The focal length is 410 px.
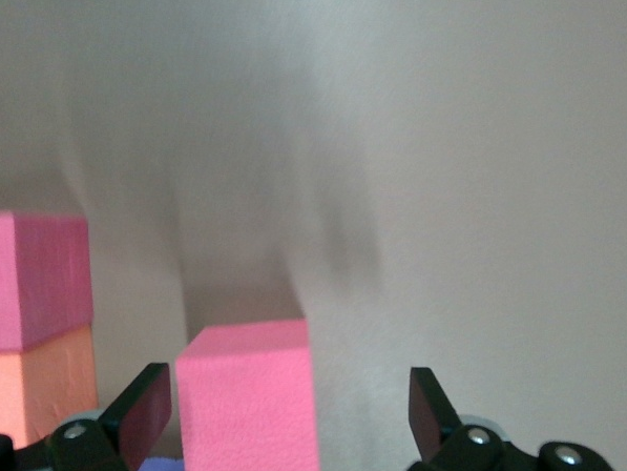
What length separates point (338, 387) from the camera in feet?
0.786

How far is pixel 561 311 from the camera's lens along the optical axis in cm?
24.3

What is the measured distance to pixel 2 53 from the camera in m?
0.235

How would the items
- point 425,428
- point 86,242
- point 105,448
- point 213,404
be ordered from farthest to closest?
point 86,242
point 213,404
point 425,428
point 105,448

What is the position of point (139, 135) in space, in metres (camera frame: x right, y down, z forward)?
(-0.102, -0.059, 0.237)

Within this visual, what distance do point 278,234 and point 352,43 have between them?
0.121 m

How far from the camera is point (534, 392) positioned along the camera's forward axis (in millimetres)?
243

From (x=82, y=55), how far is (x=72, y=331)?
158mm

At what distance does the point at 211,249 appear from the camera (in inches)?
9.35

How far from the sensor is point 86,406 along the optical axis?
22.6 cm

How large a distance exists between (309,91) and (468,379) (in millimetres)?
195

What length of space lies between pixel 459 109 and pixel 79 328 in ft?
0.825

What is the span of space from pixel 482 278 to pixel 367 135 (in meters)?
0.109

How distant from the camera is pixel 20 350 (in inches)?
7.01

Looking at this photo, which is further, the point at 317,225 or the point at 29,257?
the point at 317,225

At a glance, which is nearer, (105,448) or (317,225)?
(105,448)

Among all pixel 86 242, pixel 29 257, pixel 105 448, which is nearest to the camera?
pixel 105 448

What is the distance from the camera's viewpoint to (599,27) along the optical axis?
24.3cm

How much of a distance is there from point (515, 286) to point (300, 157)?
14.9cm

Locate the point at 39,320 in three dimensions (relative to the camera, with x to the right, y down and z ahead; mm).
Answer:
(-129, 40, 190)

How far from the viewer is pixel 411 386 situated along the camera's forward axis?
14.6cm

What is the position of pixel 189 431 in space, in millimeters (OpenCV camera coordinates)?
(-50, 79, 164)
